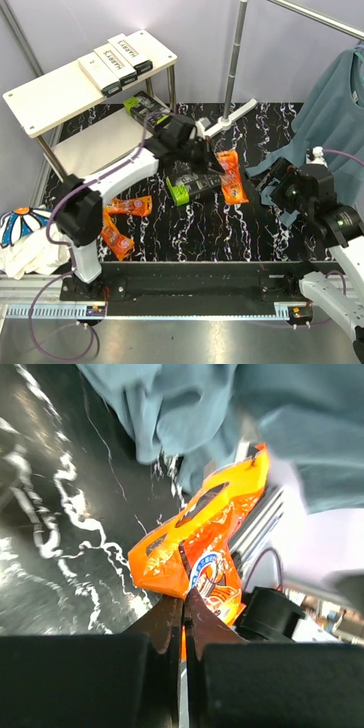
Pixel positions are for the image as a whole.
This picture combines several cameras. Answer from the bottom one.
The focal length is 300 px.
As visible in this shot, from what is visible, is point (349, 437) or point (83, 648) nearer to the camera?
point (83, 648)

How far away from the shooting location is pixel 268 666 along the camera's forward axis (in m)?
0.038

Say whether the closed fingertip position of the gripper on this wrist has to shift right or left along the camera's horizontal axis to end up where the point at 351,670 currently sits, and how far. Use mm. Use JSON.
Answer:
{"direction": "right", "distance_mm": 17}

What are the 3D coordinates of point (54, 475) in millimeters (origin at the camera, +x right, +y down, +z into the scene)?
(-111, -61, 261)

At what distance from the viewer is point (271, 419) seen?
33.2cm

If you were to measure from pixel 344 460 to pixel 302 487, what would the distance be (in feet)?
0.283

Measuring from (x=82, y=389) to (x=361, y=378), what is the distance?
27.0 centimetres

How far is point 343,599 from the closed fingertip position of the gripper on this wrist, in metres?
0.164

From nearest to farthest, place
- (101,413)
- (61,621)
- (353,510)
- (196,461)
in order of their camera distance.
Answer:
(101,413)
(61,621)
(196,461)
(353,510)

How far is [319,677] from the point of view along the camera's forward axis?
3.1 cm

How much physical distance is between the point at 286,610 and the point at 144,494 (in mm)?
267

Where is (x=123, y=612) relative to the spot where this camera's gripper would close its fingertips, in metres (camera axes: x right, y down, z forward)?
(-0.075, 0.062, 0.219)

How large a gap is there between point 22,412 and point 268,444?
25.8 cm

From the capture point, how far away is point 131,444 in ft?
1.040

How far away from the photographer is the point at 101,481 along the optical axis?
0.299 meters

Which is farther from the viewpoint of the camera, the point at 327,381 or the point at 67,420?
the point at 327,381

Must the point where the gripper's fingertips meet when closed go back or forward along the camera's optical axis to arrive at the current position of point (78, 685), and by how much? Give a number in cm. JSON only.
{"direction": "back", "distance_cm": 11.5}

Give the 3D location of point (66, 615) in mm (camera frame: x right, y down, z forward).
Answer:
(-119, 71, 304)

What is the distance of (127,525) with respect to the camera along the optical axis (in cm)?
34.0

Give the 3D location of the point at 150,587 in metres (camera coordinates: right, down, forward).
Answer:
(-0.012, 0.015, 0.110)

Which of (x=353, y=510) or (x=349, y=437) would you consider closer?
(x=349, y=437)

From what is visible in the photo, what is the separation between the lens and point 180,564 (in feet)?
0.377

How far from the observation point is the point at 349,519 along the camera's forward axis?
0.615 metres

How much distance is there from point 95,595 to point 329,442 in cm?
30.5

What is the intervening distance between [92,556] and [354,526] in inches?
22.00

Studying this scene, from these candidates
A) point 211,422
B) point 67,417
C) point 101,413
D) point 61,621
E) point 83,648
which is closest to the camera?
point 83,648

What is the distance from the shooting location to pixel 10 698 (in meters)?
0.030
